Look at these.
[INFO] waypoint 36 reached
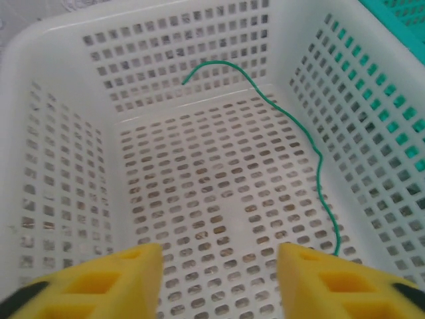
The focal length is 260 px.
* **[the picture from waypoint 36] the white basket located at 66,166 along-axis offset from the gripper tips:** 9.6 cm
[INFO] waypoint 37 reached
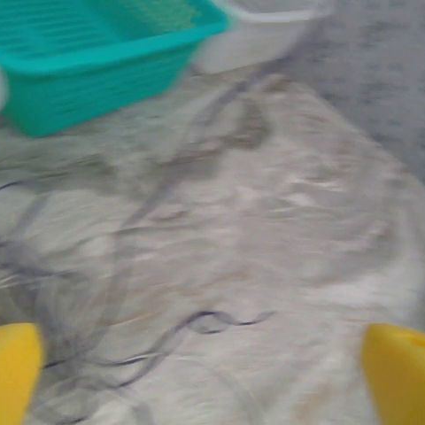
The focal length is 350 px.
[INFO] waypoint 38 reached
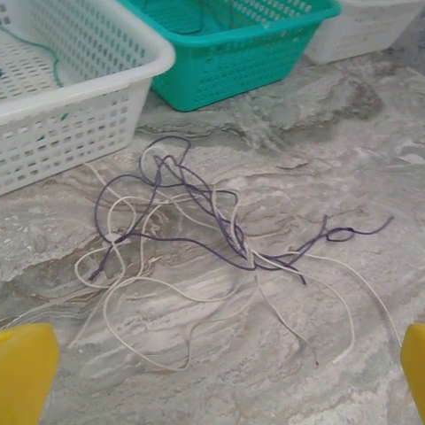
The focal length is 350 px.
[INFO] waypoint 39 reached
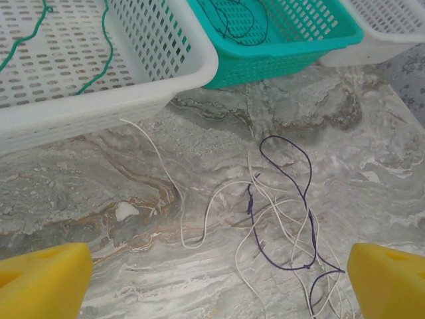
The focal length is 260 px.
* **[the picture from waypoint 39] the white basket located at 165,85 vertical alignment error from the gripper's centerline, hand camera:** 3.6 cm up
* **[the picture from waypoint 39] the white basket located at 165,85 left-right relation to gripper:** left
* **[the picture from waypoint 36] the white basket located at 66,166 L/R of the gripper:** left
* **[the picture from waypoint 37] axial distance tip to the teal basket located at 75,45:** 39.3 cm
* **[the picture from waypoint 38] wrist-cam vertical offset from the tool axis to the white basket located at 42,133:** 1.4 cm up
